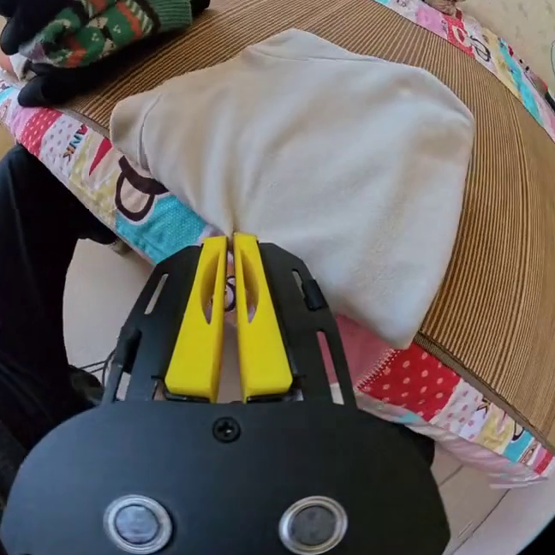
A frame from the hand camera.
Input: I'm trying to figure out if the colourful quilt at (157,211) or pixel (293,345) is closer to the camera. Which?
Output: pixel (293,345)
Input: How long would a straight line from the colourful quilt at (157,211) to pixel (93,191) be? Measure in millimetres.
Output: approximately 111 millimetres
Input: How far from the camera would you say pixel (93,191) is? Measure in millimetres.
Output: approximately 234 millimetres
